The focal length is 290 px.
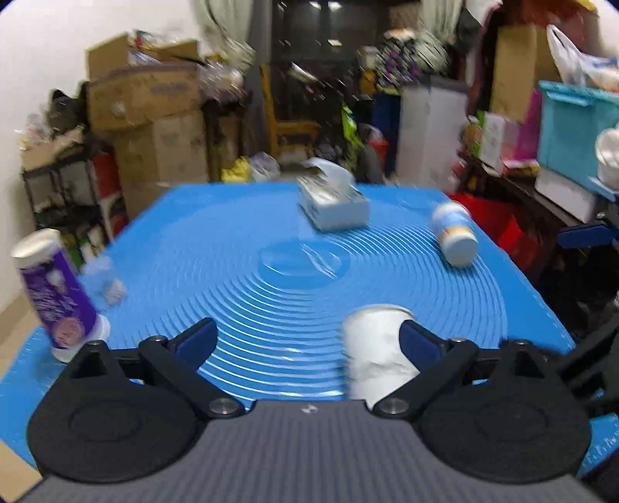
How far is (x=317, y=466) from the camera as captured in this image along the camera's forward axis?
0.042 metres

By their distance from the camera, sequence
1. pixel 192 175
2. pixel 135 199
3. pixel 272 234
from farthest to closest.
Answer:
1. pixel 192 175
2. pixel 135 199
3. pixel 272 234

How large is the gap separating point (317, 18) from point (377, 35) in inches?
26.40

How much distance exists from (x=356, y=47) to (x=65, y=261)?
10.723ft

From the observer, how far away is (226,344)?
0.833 ft

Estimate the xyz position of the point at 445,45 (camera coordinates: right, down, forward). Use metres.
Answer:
(0.936, -1.433, 1.448)

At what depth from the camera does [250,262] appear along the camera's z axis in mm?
375

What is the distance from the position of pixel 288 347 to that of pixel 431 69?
1.996 m

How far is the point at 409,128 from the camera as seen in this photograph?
165.0 cm

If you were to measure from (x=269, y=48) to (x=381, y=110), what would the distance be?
1.112 metres

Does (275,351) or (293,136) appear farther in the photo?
(293,136)

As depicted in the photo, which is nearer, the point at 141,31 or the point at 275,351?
the point at 275,351

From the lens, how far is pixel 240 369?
0.230m

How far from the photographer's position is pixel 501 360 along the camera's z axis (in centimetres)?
7.2

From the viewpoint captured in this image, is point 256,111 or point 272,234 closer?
point 272,234

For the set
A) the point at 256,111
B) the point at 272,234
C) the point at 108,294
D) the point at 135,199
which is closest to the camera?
the point at 108,294

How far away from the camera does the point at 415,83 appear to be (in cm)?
143.8

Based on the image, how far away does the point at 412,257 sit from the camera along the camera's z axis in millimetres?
389

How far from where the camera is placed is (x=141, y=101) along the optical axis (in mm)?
776

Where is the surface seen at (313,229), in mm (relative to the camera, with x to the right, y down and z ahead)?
(4, -37, 459)

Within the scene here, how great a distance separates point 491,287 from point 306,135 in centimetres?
214.2

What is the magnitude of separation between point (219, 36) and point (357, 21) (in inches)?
66.65

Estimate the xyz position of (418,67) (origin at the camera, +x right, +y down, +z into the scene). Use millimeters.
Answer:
(742, -1266, 1581)
